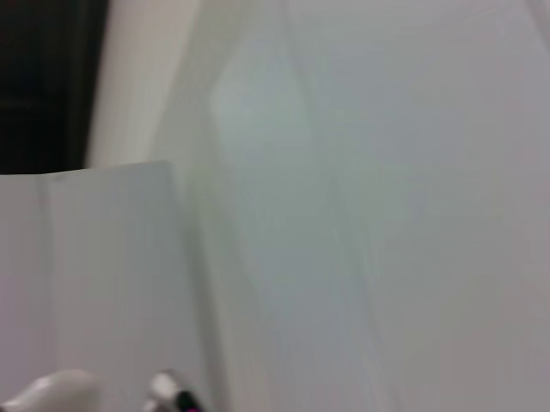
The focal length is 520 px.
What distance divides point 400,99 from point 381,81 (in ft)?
0.139

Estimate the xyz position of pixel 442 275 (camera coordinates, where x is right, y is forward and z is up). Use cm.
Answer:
(18.0, 58.4, -7.6)

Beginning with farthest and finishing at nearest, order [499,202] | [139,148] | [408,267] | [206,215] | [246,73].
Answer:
[139,148] > [206,215] > [246,73] > [408,267] > [499,202]

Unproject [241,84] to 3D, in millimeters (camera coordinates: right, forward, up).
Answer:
(-81, 1051, 249)

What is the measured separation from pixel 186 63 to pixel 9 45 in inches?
110.05

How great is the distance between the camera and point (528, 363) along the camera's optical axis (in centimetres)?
49.5

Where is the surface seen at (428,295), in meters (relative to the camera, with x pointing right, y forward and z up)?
(0.170, 0.605, -0.102)

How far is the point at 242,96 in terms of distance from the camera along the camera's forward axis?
1.045 m

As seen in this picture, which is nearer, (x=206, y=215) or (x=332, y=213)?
(x=332, y=213)

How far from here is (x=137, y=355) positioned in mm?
1395

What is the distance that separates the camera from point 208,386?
1380 millimetres

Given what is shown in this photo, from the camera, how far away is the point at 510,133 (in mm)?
500

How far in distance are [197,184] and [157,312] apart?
0.376 meters

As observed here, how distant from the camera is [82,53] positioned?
2.971 m

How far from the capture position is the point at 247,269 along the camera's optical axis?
3.574ft

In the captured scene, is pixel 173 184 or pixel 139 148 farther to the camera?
pixel 139 148

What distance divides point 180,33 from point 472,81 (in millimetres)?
1053

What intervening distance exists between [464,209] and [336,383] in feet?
1.240

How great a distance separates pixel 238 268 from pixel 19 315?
669 millimetres

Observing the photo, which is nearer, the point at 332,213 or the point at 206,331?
the point at 332,213

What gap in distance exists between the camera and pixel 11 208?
149.2 cm

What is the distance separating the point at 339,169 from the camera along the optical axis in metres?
0.748

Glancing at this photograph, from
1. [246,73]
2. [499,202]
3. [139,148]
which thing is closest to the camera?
[499,202]
